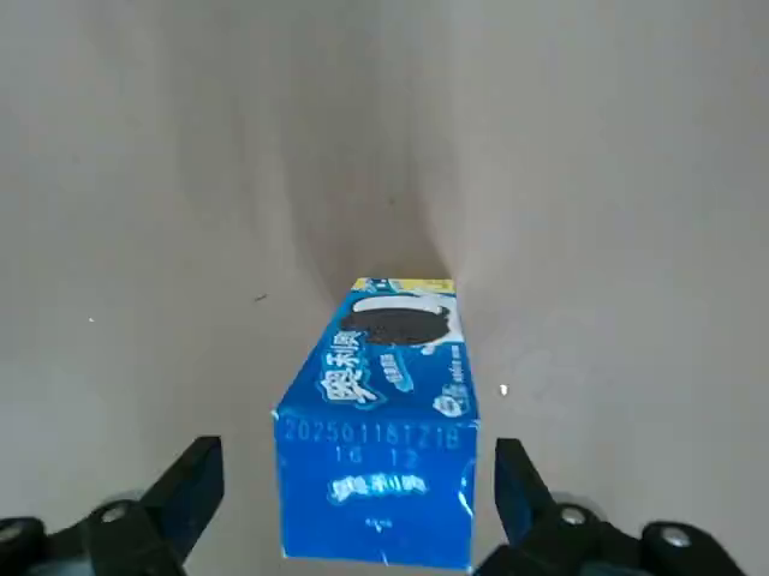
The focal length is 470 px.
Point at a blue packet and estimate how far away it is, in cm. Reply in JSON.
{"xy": [377, 413], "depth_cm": 12.6}
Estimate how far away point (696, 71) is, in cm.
25.2
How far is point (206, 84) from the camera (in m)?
0.28
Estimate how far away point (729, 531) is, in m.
0.34
